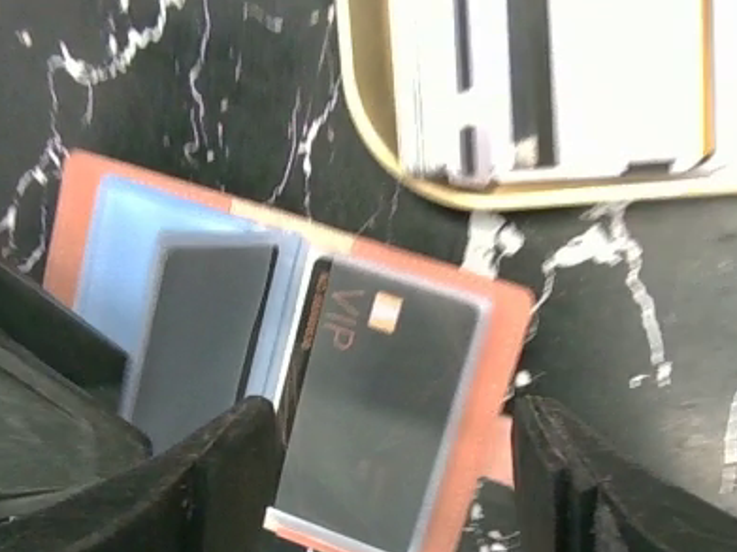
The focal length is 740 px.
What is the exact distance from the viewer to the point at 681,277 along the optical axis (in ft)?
0.70

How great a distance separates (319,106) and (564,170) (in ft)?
0.27

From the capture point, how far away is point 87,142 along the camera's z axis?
0.26m

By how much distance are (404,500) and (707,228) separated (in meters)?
0.12

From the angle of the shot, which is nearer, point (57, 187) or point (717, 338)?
point (717, 338)

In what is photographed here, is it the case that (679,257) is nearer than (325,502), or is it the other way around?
(679,257)

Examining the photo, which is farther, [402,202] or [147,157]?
[147,157]

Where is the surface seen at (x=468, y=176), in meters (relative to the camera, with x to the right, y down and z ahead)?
(0.024, -0.024, 0.180)

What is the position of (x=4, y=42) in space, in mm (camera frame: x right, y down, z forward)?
(-121, -78, 264)

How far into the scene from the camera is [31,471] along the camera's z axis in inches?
5.89

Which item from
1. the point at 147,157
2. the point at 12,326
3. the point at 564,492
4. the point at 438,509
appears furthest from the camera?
the point at 147,157

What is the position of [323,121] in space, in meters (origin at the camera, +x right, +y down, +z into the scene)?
(-0.014, -0.048, 0.238)

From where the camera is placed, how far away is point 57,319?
20.2 centimetres

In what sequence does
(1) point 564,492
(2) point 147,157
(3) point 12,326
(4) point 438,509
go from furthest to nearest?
(2) point 147,157 > (4) point 438,509 > (3) point 12,326 > (1) point 564,492

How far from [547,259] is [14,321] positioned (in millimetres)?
149

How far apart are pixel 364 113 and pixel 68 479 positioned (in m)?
0.11

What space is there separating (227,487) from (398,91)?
0.10 m

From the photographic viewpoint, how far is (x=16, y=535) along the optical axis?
80 mm

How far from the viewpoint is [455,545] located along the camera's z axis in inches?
9.13

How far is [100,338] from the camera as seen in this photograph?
0.675 feet

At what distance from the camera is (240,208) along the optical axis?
0.802 feet

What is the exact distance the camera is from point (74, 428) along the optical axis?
152mm

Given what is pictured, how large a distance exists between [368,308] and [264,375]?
1.60 inches
